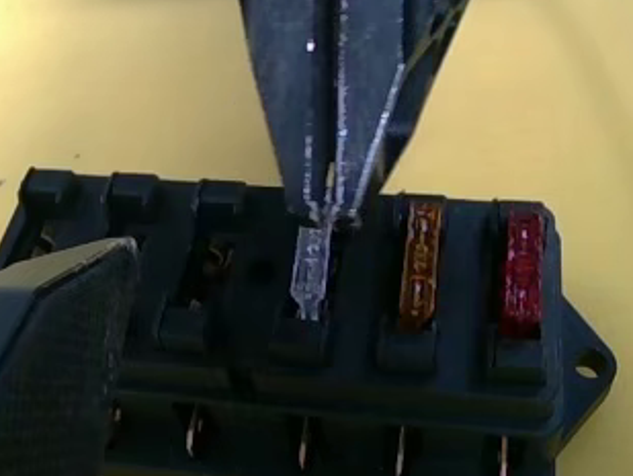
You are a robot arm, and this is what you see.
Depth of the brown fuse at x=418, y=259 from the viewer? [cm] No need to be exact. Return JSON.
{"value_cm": 12}
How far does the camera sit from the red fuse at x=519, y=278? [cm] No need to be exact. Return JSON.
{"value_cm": 12}
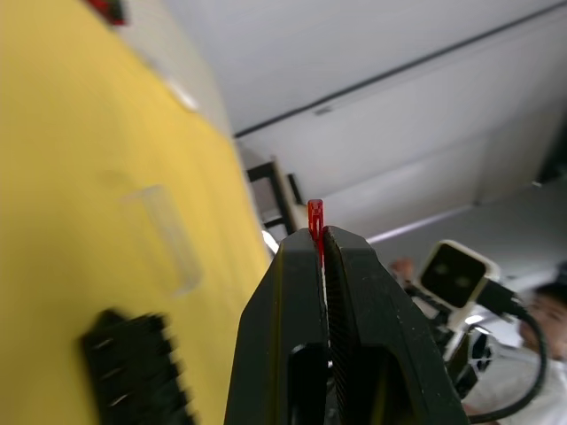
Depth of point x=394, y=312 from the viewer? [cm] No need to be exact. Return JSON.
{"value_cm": 6}
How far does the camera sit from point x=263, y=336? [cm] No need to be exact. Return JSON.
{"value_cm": 6}
